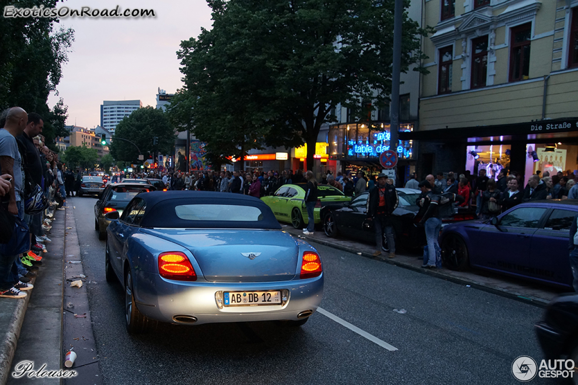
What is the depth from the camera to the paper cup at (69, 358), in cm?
412.9
